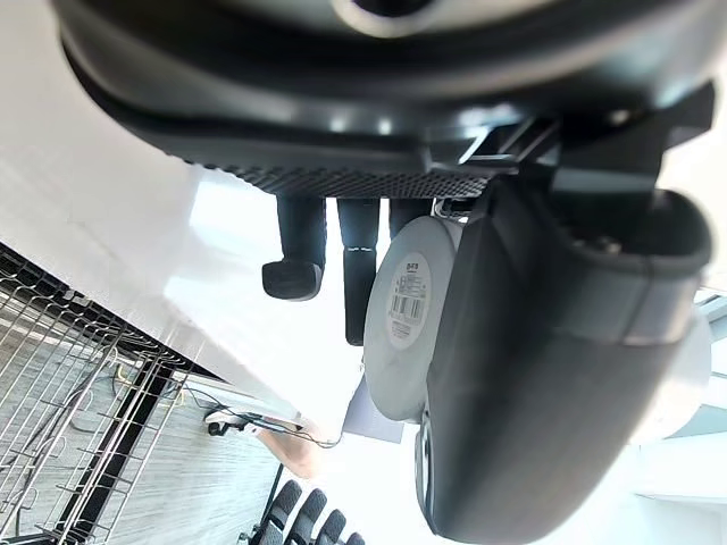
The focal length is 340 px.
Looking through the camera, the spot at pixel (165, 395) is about 69.4 cm away.
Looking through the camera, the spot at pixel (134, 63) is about 4.2 cm away.
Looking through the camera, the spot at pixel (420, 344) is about 9.1 cm away.
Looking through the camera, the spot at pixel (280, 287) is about 12.4 cm away.
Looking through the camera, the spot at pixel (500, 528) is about 6.2 cm away.
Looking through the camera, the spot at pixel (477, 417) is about 5.4 cm away.
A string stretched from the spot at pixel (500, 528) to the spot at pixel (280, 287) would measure 9.7 cm.
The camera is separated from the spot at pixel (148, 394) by 66.0 cm.
